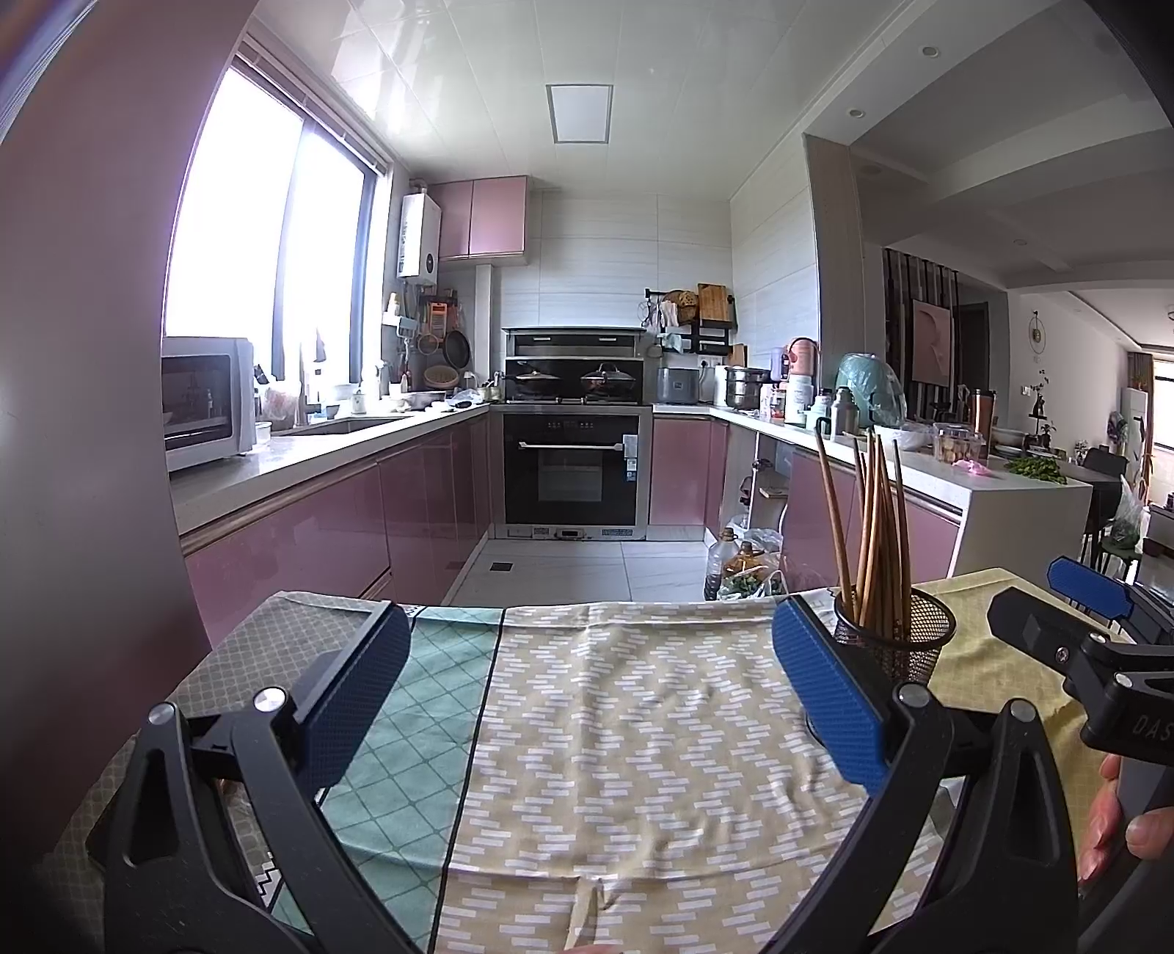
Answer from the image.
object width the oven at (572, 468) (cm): 85.6
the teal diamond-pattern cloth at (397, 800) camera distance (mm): 193
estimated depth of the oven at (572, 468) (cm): 255.0
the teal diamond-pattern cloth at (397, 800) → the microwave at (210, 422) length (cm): 82.7
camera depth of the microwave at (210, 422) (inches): 25.3
